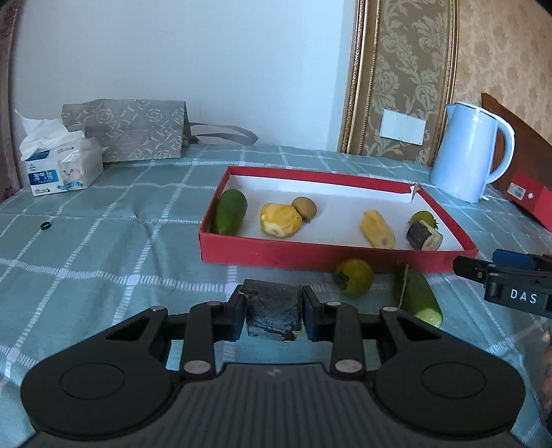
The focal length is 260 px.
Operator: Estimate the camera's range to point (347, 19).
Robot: 0.554 m
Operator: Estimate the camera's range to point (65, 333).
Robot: 0.140 m
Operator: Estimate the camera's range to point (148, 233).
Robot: 0.262 m
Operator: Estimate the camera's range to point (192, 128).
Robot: 0.546 m
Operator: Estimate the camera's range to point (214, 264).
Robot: 0.236 m
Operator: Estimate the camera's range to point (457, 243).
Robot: 0.277 m
